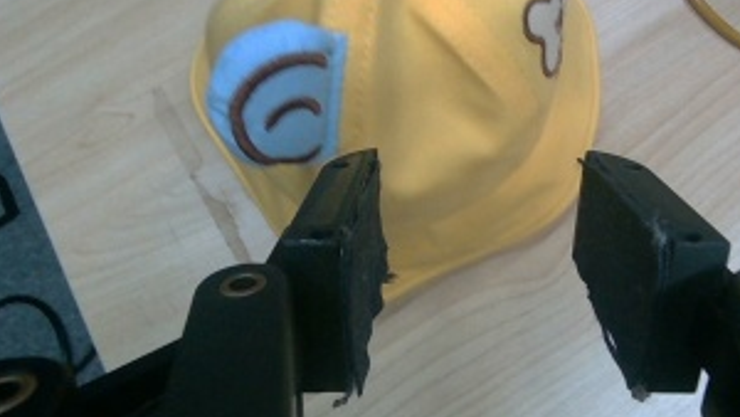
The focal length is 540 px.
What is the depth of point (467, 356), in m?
0.240
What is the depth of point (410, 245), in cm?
22.6
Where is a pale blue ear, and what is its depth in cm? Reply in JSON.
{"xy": [277, 75], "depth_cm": 13.8}
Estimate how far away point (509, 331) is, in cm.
24.2
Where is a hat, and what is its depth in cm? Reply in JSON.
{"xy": [400, 38], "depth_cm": 17.0}
